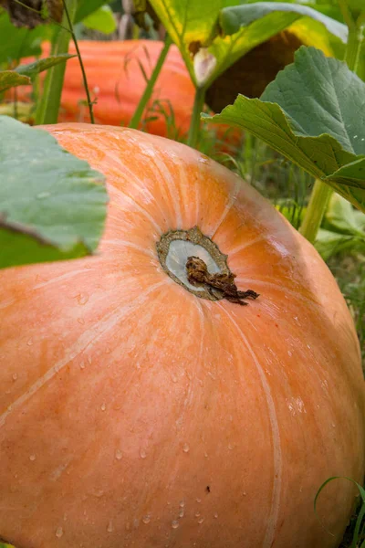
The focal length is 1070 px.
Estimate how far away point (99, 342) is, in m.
1.253
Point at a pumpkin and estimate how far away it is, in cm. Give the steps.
Pixel: (125, 84)
Endpoints: (23, 62), (194, 93)
Apparent size = sqrt((194 - 23)^2 + (93 - 62)^2) = 174 px
Actual size ≈ 40.1 cm
Depth = focal length * actual size / apparent size = 1070 * 40.1 / 174 = 246.6 cm
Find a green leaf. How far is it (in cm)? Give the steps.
Pixel: (42, 65)
Endpoints: (15, 71), (75, 55)
Apparent size = sqrt((75 - 15)^2 + (71 - 55)^2) = 62 px
Actual size ≈ 8.8 cm
Depth = focal length * actual size / apparent size = 1070 * 8.8 / 62 = 151.9 cm
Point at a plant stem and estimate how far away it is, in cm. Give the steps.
Pixel: (150, 85)
Endpoints: (132, 127), (170, 37)
Apparent size = sqrt((170 - 132)^2 + (127 - 37)^2) = 98 px
Actual size ≈ 17.3 cm
Depth = focal length * actual size / apparent size = 1070 * 17.3 / 98 = 188.9 cm
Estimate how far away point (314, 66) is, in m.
1.435
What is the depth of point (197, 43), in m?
1.742
